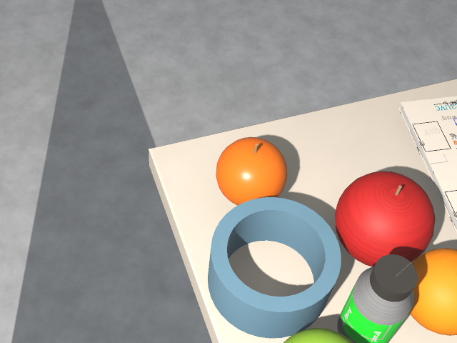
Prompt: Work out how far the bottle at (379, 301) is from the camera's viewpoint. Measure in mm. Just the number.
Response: 462

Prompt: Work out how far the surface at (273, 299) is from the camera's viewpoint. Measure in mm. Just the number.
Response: 487

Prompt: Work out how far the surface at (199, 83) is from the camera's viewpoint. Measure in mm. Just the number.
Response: 1776

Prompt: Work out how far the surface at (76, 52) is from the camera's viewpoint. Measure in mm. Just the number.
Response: 1809

